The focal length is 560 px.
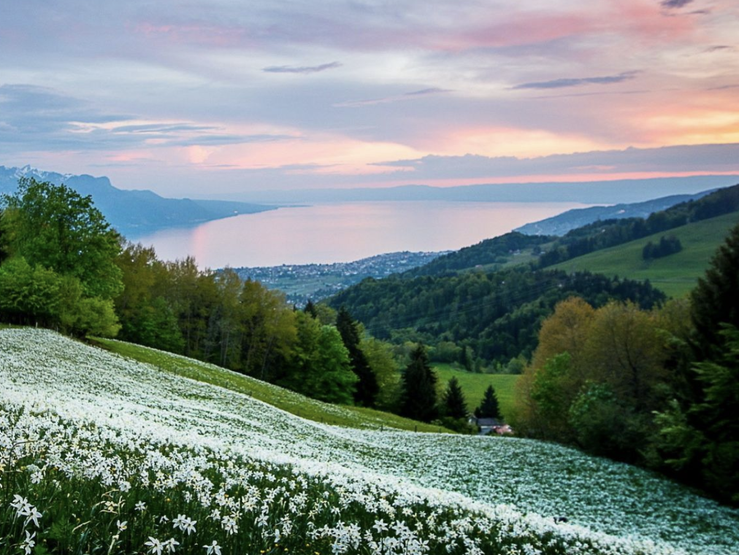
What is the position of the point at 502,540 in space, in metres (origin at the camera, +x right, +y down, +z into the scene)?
(2.80, 5.52, 11.78)

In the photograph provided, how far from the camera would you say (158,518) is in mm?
8633

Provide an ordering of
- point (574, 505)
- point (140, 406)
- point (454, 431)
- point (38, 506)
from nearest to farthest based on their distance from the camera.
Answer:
1. point (38, 506)
2. point (574, 505)
3. point (140, 406)
4. point (454, 431)

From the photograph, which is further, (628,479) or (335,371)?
(335,371)

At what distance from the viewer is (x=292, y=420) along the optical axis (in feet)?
125

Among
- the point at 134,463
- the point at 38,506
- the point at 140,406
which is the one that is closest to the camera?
the point at 38,506

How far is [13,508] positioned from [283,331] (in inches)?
2813

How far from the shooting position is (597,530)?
18187 millimetres

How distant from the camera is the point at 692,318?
103 feet

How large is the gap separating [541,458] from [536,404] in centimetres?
2710

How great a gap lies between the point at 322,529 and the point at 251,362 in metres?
72.7

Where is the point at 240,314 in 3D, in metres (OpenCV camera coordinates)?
(-17.73, 5.13, 77.94)

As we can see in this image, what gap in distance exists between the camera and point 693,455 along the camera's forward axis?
95.5ft

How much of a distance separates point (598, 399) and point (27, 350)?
40.3 metres

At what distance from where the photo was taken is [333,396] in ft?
256

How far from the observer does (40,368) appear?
1341 inches

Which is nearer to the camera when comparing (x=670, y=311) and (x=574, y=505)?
(x=574, y=505)

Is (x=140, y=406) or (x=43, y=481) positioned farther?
(x=140, y=406)

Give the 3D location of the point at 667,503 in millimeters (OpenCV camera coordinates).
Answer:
(13784, 10429, 25813)

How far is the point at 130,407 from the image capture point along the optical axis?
87.3 ft

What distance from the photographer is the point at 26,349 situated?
3878 centimetres

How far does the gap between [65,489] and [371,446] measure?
2735 cm

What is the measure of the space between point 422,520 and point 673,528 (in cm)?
1422
